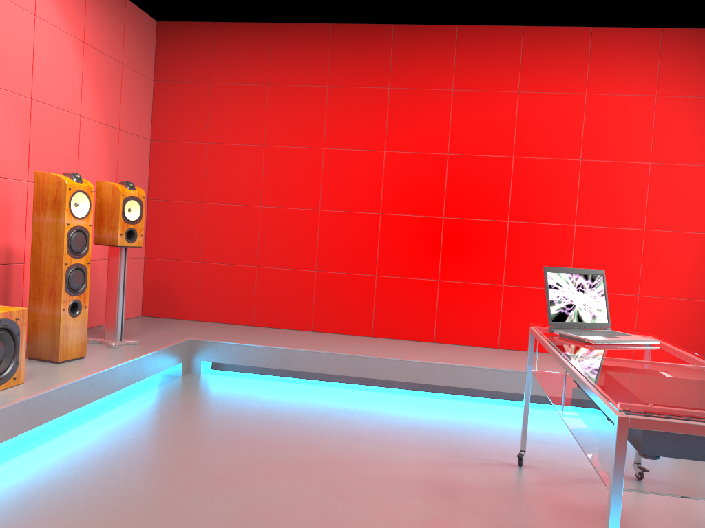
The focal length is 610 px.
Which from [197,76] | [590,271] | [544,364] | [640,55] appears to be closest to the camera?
[590,271]

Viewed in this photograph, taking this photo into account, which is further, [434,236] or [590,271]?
[434,236]

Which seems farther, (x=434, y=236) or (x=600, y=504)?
(x=434, y=236)

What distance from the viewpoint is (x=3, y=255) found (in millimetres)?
3562

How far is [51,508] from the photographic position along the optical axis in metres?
2.20

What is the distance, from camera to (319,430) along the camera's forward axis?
3.28m

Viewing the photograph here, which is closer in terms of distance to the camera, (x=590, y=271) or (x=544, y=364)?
(x=590, y=271)

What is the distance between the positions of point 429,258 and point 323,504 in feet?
9.03

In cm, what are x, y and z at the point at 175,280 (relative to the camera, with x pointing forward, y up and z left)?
(518, -14, 150)

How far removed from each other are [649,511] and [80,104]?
4.09 metres

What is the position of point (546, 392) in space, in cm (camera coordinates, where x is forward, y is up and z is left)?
(244, -51, -77)

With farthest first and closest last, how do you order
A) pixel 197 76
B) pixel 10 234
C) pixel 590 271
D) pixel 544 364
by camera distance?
pixel 197 76
pixel 544 364
pixel 10 234
pixel 590 271

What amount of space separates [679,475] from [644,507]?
3.69ft

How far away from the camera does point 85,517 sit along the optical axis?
215 centimetres

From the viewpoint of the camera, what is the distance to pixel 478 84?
4.74 meters

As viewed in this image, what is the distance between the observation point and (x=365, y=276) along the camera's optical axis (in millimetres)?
4928

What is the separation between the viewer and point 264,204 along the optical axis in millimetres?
5037

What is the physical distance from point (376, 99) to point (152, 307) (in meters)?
2.57

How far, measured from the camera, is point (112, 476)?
251cm

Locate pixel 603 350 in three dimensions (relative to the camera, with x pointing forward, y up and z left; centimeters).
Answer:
(227, -32, -93)

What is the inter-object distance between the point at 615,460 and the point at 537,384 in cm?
264

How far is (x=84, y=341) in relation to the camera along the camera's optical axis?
11.4 feet

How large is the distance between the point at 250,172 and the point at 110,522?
337cm
